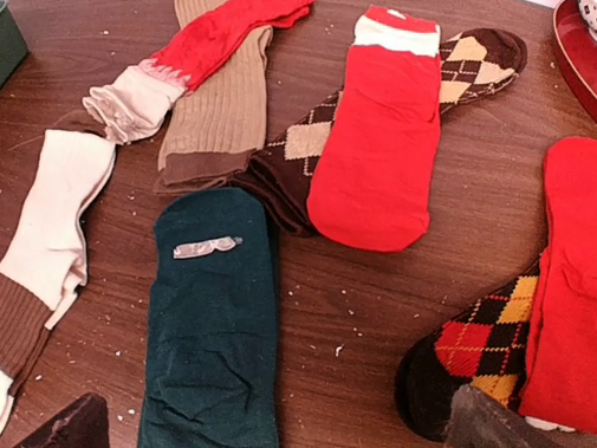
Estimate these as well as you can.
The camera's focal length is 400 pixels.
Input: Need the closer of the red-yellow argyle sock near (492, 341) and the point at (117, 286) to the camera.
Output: The red-yellow argyle sock near (492, 341) is nearer.
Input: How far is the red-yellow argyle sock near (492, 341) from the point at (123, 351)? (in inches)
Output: Around 9.5 in.
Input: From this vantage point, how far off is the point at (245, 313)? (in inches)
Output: Looks like 9.6 in.
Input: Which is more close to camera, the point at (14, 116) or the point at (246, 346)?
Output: The point at (246, 346) is nearer the lens.
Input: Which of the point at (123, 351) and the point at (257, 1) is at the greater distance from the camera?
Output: That's the point at (257, 1).
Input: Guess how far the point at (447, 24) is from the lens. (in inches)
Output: Depth: 15.0 in.
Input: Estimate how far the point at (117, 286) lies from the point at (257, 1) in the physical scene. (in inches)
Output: My estimate is 12.7 in.
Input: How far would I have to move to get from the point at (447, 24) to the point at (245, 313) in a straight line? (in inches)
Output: That's roughly 14.3 in.
